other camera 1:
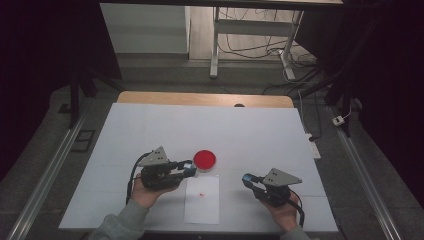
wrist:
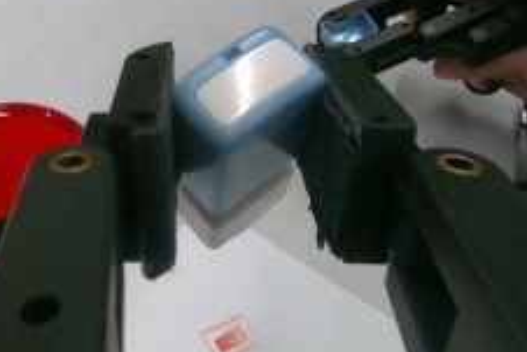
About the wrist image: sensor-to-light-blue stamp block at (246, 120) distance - 88 millimetres
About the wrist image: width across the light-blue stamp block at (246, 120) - 32 millimetres
